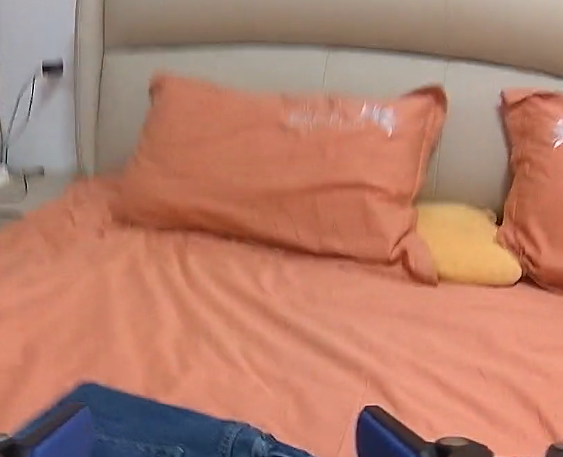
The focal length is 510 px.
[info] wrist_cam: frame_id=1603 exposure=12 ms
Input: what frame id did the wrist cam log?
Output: the wrist cam logged frame id 1603.
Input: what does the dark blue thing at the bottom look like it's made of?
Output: denim
Input: What distance separates the bed at (371, 348) from the camera?
Output: ~26.4 inches
Input: Using depth, how far is the surface at (330, 38) from the bed at (371, 348)?
Output: ~30.2 inches
Input: Is the surface at (330, 38) nearer than 19 inches to the camera or not? (Y/N)
Output: N
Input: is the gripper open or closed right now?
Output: open
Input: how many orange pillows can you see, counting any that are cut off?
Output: two
